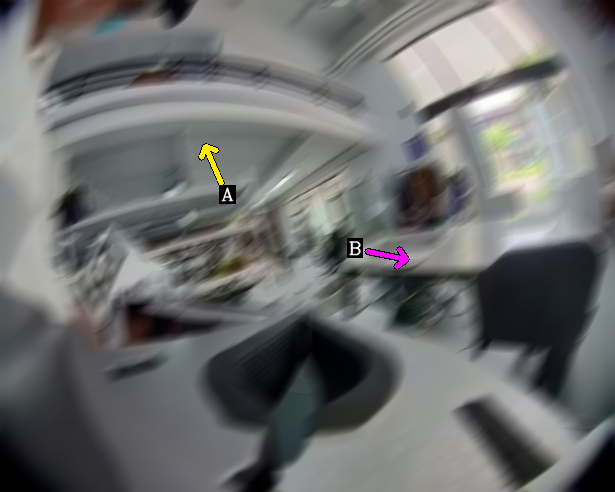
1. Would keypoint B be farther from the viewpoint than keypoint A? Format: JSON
{"answer": false}
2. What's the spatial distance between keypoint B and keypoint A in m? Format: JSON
{"answer_m": 2.92}
